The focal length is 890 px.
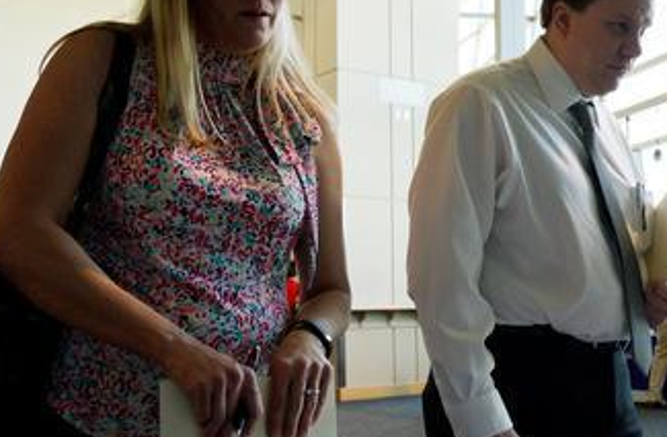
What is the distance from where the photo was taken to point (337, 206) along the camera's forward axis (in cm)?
149

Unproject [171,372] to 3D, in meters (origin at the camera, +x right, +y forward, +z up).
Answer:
(-0.19, 1.07, -0.18)

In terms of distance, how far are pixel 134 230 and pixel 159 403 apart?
240 millimetres

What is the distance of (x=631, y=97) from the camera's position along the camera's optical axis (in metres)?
10.6

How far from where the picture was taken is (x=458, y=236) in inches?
68.1

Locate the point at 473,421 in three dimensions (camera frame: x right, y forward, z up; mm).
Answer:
(261, 1620, -379)

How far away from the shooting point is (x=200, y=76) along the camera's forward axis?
1.34 meters

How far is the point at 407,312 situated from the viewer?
364 inches

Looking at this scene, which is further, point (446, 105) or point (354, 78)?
point (354, 78)

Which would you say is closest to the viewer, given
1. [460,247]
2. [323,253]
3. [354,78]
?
[323,253]

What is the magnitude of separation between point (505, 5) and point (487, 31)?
7.18 metres

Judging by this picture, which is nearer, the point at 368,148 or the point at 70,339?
the point at 70,339

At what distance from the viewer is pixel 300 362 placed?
115 cm

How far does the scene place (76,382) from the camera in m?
1.22

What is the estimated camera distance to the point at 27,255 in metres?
1.17

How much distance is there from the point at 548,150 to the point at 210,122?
31.1 inches

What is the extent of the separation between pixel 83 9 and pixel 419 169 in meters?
13.4

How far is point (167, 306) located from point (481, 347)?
26.9 inches

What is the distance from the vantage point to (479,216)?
1.76m

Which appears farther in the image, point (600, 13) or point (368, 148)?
point (368, 148)

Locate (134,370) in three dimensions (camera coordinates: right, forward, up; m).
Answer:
(-0.26, 1.20, -0.20)

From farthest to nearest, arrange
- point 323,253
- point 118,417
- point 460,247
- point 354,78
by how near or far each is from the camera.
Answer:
point 354,78 → point 460,247 → point 323,253 → point 118,417

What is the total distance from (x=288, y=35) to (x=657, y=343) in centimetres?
759
